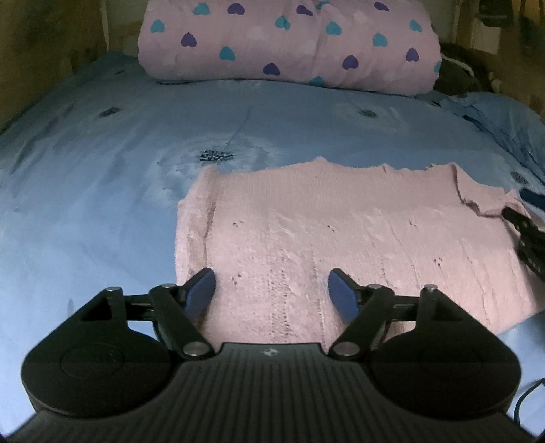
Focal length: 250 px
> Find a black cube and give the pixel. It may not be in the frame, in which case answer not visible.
not visible
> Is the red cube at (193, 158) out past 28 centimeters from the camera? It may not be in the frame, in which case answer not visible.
not visible
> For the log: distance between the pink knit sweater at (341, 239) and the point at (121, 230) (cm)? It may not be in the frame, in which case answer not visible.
20.1 centimeters
